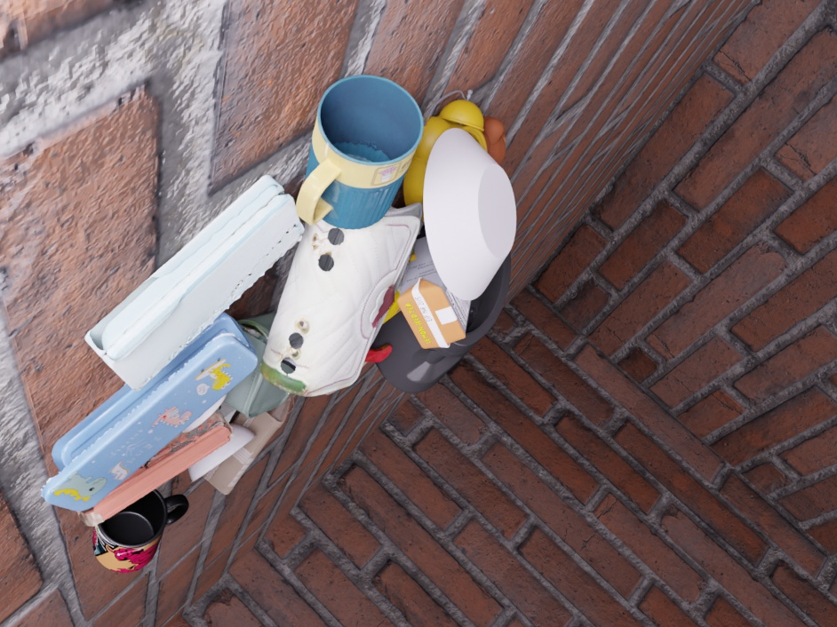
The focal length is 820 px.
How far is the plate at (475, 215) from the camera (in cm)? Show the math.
Endpoints: (465, 130), (465, 301)
True size ≈ 17.1 cm
Size in pixels = 301 - 130 = 171 px
Distance from the camera = focal length × true size / size in pixels = 820 × 17.1 / 171 = 82.0 cm
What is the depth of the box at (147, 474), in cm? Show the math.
Endpoints: (82, 521), (227, 422)
True size ≈ 19.0 cm
Size in pixels = √((227 - 82)² + (521 - 422)²) = 176 px
Distance from the camera = focal length × true size / size in pixels = 820 × 19.0 / 176 = 88.5 cm
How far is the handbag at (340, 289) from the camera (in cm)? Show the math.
Endpoints: (391, 208), (318, 395)
True size ≈ 19.8 cm
Size in pixels = √((391 - 318)² + (395 - 208)²) = 201 px
Distance from the camera = focal length × true size / size in pixels = 820 × 19.8 / 201 = 80.8 cm
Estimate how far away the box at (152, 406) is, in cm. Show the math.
Endpoints: (44, 499), (245, 334)
True size ≈ 22.3 cm
Size in pixels = √((245 - 44)² + (499 - 334)²) = 260 px
Distance from the camera = focal length × true size / size in pixels = 820 × 22.3 / 260 = 70.3 cm
